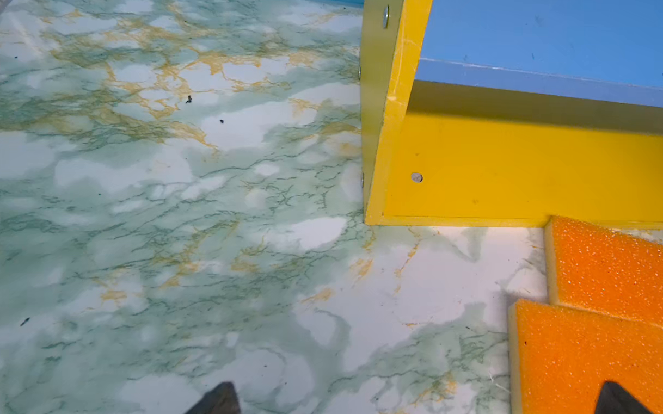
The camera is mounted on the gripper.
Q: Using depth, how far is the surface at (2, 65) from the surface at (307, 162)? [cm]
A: 26.1
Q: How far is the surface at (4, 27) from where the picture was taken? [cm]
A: 38.9
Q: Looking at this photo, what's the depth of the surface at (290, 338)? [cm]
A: 24.3
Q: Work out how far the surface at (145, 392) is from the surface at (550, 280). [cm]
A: 26.7
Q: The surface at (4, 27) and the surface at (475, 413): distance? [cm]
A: 49.1
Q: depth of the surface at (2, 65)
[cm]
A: 36.3
